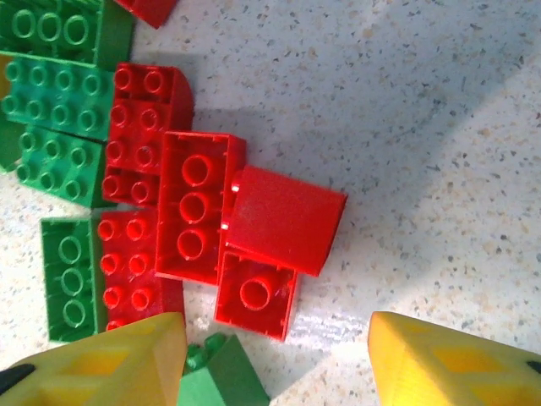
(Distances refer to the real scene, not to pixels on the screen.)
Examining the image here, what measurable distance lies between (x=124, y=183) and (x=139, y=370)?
108 mm

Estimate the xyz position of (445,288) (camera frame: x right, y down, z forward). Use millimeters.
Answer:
(72, 34, 136)

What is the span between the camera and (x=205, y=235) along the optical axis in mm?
143

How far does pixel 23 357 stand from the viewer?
0.672 ft

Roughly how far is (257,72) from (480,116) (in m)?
0.095

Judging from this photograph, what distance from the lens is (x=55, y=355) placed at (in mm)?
67

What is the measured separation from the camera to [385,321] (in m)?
0.081

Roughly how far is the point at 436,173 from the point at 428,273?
0.042 metres

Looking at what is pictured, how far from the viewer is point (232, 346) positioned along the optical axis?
0.156 meters

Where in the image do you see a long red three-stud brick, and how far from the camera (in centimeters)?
(196, 207), 14.3 centimeters

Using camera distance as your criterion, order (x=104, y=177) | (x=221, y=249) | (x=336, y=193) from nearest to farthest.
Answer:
(x=336, y=193) → (x=221, y=249) → (x=104, y=177)

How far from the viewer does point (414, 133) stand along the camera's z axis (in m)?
0.136

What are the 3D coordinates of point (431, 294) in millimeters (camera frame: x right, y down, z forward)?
(67, 37, 138)

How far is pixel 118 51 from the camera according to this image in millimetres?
158

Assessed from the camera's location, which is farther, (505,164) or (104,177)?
(104,177)

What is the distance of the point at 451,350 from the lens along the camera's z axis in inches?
2.77

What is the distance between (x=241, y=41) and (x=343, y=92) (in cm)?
5.4

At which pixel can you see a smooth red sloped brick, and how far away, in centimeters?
[283,218], 12.1 centimeters

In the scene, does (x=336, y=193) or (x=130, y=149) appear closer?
(x=336, y=193)

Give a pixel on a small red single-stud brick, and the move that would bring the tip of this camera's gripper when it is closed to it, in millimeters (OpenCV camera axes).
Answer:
(255, 294), offset (-8, 2, 44)
